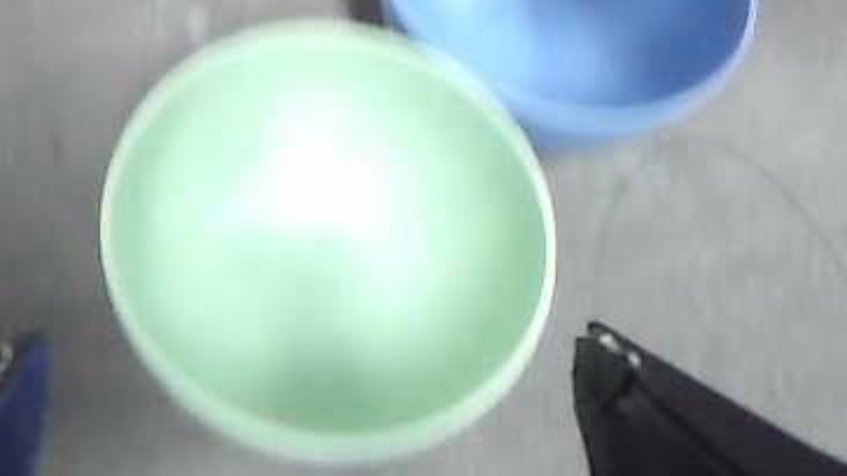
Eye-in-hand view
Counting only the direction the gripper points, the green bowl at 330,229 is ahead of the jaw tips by 259 millimeters.
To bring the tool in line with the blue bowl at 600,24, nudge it right.
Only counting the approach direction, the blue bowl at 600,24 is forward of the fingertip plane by 336 millimeters.
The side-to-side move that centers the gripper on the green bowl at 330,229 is 6 millimeters right.
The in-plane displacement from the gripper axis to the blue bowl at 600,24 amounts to 125 millimeters right and 39 millimeters down.
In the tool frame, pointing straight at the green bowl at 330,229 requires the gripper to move down.
